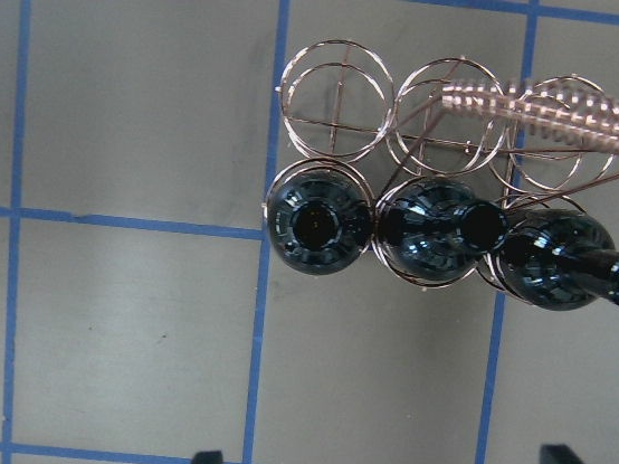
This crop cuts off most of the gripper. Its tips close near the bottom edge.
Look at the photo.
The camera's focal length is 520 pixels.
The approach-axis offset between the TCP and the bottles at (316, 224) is 4.0 in.
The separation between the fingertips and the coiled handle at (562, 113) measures 5.5 in.
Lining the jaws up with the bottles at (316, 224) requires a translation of 0.9 in to the left and 2.8 in up.
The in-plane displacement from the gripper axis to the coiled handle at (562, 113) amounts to 2.8 in to the right and 4.5 in up.
